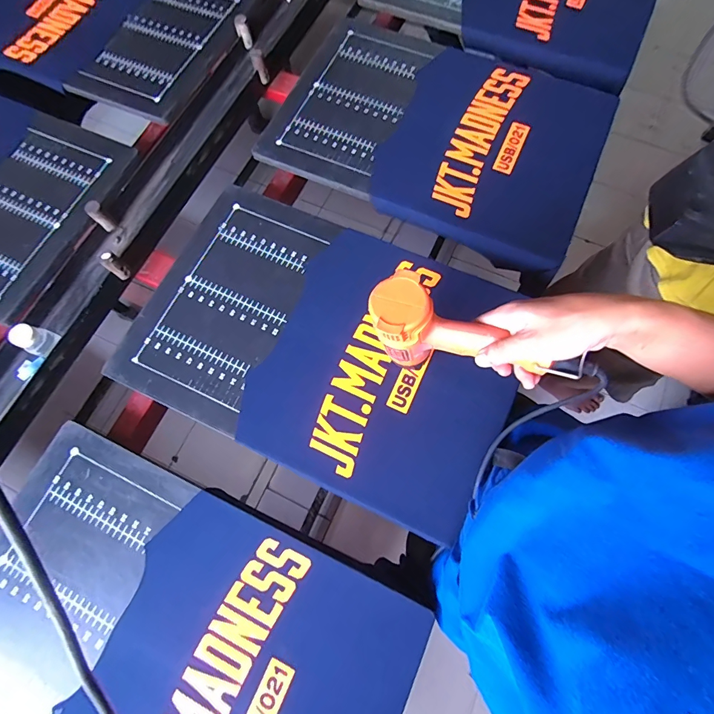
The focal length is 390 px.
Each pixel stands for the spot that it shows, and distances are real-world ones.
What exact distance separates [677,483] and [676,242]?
21.58 inches

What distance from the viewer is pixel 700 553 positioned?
221 mm

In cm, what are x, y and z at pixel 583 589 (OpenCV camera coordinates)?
(16.6, 17.0, 28.3)

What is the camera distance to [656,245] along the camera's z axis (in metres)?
0.659

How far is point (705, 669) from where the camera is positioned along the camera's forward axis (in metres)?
0.184

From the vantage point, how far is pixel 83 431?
1.917 feet

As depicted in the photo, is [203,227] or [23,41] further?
[23,41]

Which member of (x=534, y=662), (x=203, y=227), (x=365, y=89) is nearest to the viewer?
(x=534, y=662)

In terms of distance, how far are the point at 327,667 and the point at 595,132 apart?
100.5 centimetres

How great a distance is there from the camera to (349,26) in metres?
0.851

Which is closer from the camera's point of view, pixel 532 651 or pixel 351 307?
pixel 532 651

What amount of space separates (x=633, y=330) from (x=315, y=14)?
1.010 meters

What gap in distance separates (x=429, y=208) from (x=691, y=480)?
0.578 m

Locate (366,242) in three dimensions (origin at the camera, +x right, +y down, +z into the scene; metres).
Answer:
(0.016, -0.196, 0.659)

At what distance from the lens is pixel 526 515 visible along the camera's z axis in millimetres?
358

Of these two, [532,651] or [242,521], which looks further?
[242,521]

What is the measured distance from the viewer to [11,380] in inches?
23.63

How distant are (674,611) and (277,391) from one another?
49.3 centimetres

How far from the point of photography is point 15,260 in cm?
68.7

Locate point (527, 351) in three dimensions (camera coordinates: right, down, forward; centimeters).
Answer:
(15.8, -0.5, 35.7)

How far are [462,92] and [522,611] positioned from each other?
872 mm

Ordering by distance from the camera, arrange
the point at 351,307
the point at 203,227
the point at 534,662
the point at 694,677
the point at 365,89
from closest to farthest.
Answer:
1. the point at 694,677
2. the point at 534,662
3. the point at 351,307
4. the point at 203,227
5. the point at 365,89

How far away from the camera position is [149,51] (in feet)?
2.810
